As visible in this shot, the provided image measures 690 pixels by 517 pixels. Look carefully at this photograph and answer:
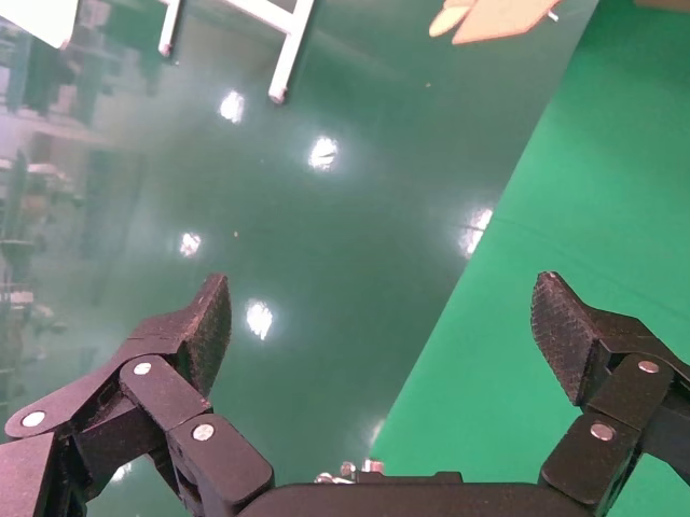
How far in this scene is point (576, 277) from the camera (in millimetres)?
278

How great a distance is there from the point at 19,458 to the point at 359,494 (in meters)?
0.06

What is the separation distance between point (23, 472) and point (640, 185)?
288 mm

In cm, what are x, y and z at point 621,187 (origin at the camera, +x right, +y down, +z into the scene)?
(15.5, -4.0, 26.2)

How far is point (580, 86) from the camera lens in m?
0.28

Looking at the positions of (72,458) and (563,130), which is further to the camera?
(563,130)

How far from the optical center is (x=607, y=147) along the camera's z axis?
0.877 ft

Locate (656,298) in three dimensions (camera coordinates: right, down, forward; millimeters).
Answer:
(165, 21, 247)

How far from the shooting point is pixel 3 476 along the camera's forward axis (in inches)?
3.08

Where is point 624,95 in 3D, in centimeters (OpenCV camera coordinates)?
(15.7, -9.2, 26.2)

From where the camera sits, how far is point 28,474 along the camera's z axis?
0.257 ft

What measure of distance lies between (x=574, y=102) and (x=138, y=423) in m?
0.29

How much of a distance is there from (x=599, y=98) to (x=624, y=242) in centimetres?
8.5

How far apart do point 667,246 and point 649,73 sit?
0.09 metres

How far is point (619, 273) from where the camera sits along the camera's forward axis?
260 millimetres

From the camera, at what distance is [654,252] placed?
0.818 ft

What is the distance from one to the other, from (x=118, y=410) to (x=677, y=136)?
28.2 centimetres

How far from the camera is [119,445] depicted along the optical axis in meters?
0.10

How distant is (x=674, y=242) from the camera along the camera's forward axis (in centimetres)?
24.3

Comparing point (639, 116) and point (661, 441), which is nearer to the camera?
point (661, 441)
